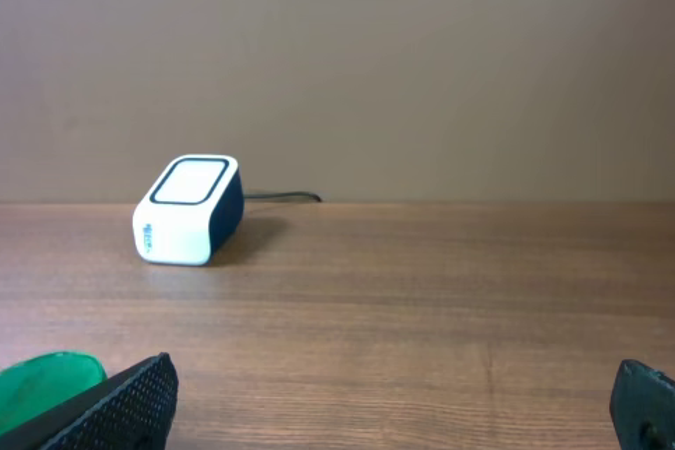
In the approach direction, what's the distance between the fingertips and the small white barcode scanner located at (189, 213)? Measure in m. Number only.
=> 0.362
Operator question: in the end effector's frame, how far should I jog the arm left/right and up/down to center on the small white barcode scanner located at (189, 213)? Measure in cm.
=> left 22.0, down 12.7
